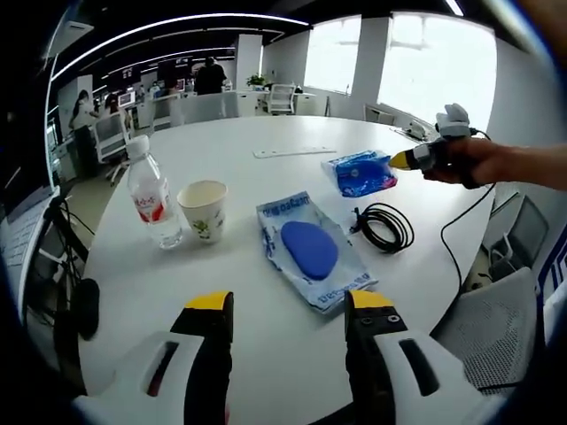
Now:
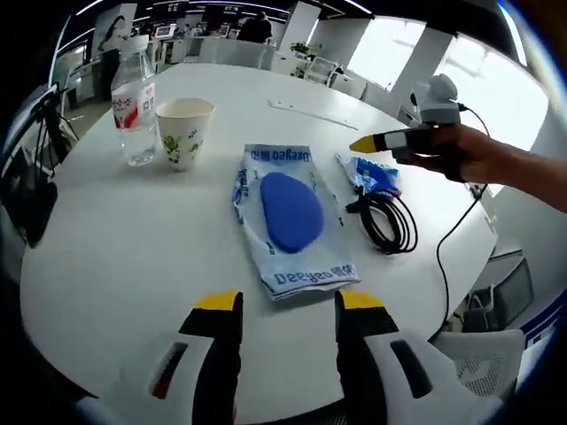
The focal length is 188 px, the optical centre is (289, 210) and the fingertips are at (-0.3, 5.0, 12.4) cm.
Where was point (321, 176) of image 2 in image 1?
[323, 212]
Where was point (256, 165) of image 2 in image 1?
[271, 221]
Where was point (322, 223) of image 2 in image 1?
[337, 249]
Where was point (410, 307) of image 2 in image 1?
[425, 287]
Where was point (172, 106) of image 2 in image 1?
[189, 194]
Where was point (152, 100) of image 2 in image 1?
[169, 192]
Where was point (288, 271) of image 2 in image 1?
[326, 292]
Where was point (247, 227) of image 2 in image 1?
[286, 272]
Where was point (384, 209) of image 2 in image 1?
[380, 218]
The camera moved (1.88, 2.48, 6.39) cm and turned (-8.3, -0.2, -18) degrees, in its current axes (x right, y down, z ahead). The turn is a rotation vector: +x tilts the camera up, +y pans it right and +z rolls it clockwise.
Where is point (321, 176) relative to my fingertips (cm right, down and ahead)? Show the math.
In image 1: (323, 212)
Lens distortion: small
Corrected for the turn = (323, 212) rotated by (8.3, 0.2, 18) degrees = (326, 196)
Parallax in y = 196 − 176 = 20 px
Pixels from centre = 196 − 210 = -14 px
Depth = (focal length × move down − pixels from centre × move ahead) ÷ parallax = (188 × 2.48 − (-14) × 6.39) ÷ 20 = (466.24 − (-89.46)) ÷ 20 = 555.7 ÷ 20 = 27.8 cm
Right of the camera = (x − centre x) × depth ÷ focal length = (321 − 289) × 27.8 ÷ 188 = 4.7 cm
Down from the camera = (y − centre y) × depth ÷ focal length = (176 − 210) × 27.8 ÷ 188 = -5.0 cm
Offset = (right, down, depth) − fingertips = (4.7, -5.0, 27.8) − (-0.3, 5.0, 12.4) = (5.0, -10.0, 15.4) cm
Is that point where the fingertips would close? no
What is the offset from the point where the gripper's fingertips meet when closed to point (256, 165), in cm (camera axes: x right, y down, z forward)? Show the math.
In image 1: (271, 221)
Lens distortion: too large to triangulate
Depth ≈ 24.8 cm
Right of the camera ≈ -4.5 cm
Down from the camera ≈ -6.2 cm
Offset = (right, down, depth) − fingertips = (-4.5, -6.2, 24.8) − (-0.3, 5.0, 12.4) = (-4.2, -11.2, 12.4) cm
Is that point where the fingertips would close? no
